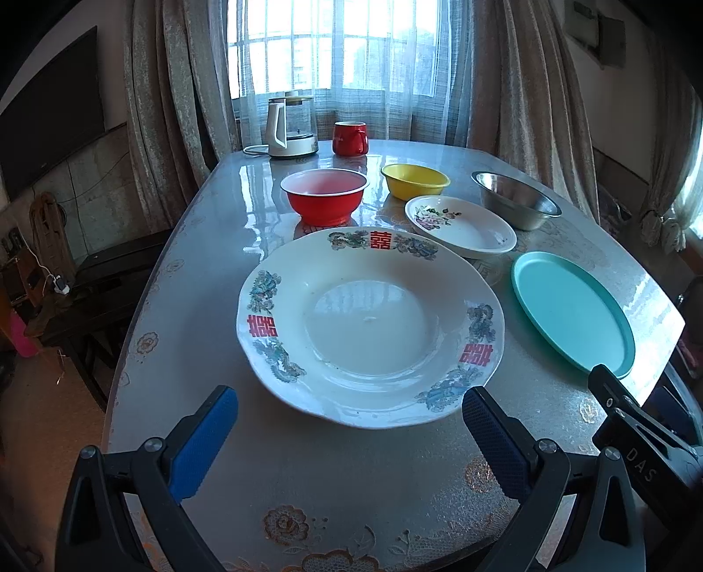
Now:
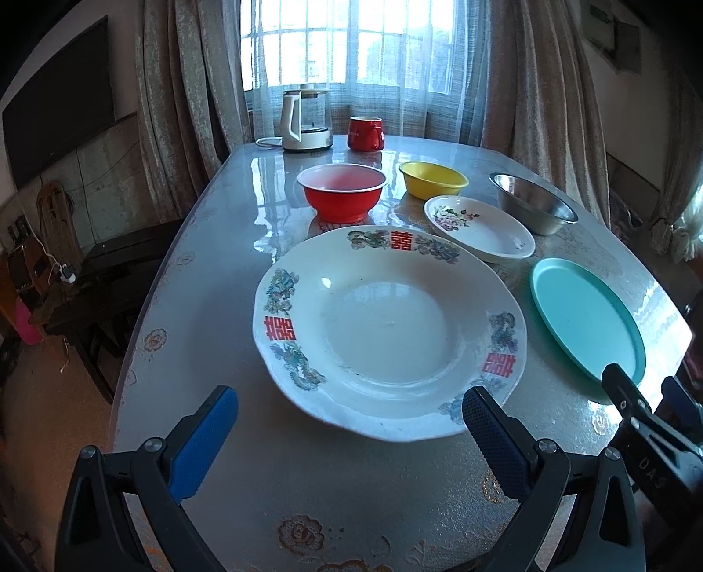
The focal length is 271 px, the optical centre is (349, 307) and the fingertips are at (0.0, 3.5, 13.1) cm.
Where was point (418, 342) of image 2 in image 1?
[397, 336]
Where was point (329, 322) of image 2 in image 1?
[311, 319]
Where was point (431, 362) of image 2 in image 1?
[410, 354]
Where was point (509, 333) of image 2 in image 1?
[487, 324]
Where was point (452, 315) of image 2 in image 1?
[431, 309]
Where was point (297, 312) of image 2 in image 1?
[280, 311]
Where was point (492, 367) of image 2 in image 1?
[469, 357]
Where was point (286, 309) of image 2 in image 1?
[269, 308]
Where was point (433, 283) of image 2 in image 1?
[411, 279]
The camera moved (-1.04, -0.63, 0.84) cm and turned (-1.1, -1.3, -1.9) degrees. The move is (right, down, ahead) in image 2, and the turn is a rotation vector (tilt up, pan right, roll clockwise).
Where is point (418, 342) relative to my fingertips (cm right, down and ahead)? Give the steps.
In image 1: (397, 336)
Lens distortion: small
With the camera's turn undone = (397, 336) rotated by (1.1, 1.3, 1.9) degrees = (402, 333)
Disparity in x = 402 - 418 = -16 px
Pixels from centre = 402 - 349 = 53 px
Depth = (focal length · move right - pixels from centre · move ahead) / disparity = (271 · (-1.04) - 53 · 0.84) / (-16) = (-281.84 - 44.52) / (-16) = -326.36 / (-16) = 20.4 cm
Right of the camera ≈ 5.4 cm
Down from the camera ≈ 2.7 cm
Offset = (right, down, depth) - fingertips = (5.4, 2.7, 20.4) - (0.0, 3.5, 13.1) = (5.4, -0.8, 7.3) cm
Would closing now pinch that exact spot? no
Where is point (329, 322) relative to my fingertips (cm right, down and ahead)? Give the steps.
In image 1: (311, 319)
Lens distortion: small
With the camera's turn undone = (311, 319) rotated by (1.1, 1.3, 1.9) degrees = (317, 313)
Disparity in x = 317 - 329 = -12 px
Pixels from centre = 317 - 349 = -32 px
Depth = (focal length · move right - pixels from centre · move ahead) / disparity = (271 · (-1.04) - (-32) · 0.84) / (-12) = (-281.84 - (-26.88)) / (-12) = -254.96 / (-12) = 21.2 cm
Right of the camera = (x - centre x) · depth / focal length = (329 - 349) · 21.2 / 271 = -1.6 cm
Down from the camera = (y - centre y) · depth / focal length = (322 - 307) · 21.2 / 271 = 1.2 cm
Offset = (right, down, depth) - fingertips = (-1.6, 1.2, 21.2) - (0.0, 3.5, 13.1) = (-1.6, -2.3, 8.1) cm
Would closing now pinch that exact spot? no
